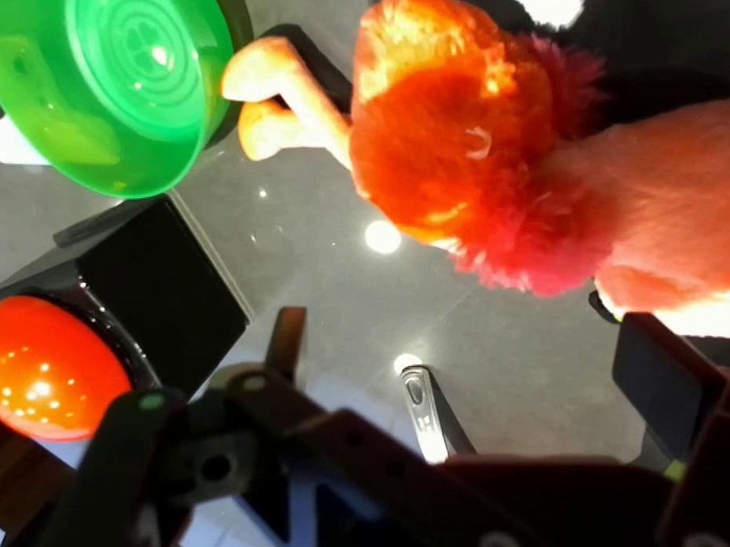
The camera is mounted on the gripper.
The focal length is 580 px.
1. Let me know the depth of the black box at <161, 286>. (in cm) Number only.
31
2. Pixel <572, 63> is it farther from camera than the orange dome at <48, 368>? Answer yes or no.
No
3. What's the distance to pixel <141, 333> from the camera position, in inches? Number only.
11
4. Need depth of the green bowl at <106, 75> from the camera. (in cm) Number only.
30
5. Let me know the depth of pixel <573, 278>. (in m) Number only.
0.18
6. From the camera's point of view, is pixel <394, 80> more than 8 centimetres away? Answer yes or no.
Yes
